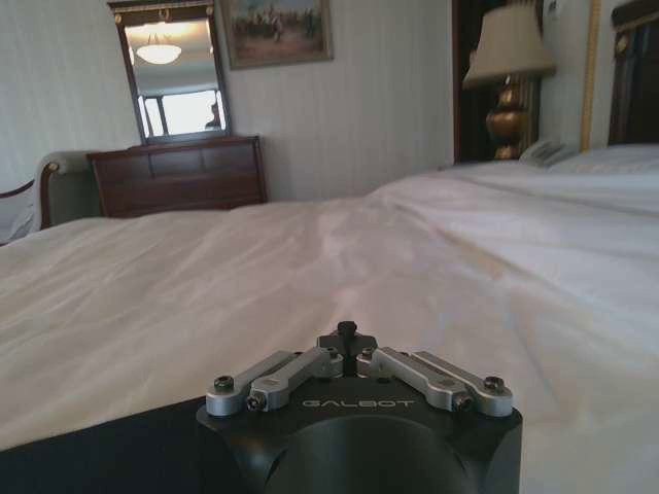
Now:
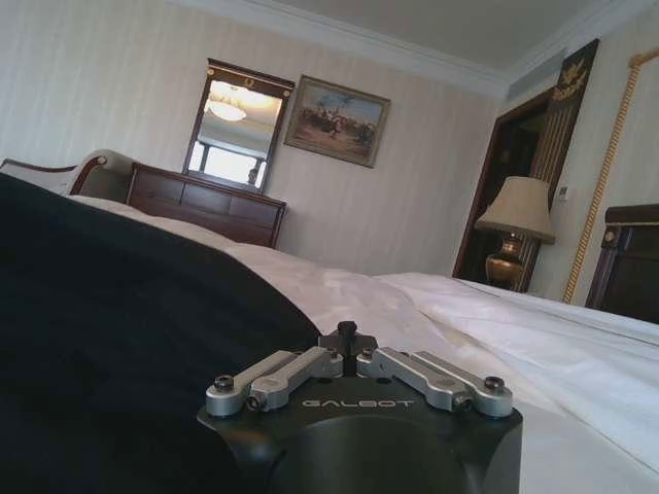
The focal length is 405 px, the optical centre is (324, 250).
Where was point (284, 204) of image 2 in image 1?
[257, 137]
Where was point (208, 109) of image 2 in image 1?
[139, 59]
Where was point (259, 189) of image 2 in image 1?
[226, 130]
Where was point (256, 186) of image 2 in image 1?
[222, 127]
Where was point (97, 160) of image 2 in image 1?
[48, 167]
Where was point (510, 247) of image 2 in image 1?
[508, 96]
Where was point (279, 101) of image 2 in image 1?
[205, 22]
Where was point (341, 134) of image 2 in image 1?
[286, 34]
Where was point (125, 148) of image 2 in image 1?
[74, 142]
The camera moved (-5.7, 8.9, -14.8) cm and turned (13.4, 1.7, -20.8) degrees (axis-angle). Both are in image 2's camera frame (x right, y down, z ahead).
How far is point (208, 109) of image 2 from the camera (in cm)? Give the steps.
In image 1: (139, 59)
Lens distortion: small
Without the rotation = (139, 59) rotated by (-13.4, -1.7, 20.8) degrees = (200, 113)
Parallax in x = 200 - 208 = -8 px, too small to triangulate
Estimated depth ~ 341.1 cm
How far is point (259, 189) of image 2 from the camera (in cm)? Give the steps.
In image 1: (226, 130)
Lens distortion: small
Without the rotation = (226, 130) rotated by (-13.4, -1.7, 20.8) degrees = (249, 198)
Parallax in x = 249 - 259 = -10 px
Pixels from centre = 249 - 324 = -75 px
Depth = (focal length * move right - pixels from centre * move ahead) / parallax = (405 * (-5.7) - (-75) * (-14.8)) / (-10) = (-2308.5 - 1110) / (-10) = -3418.5 / (-10) = 341.9 cm
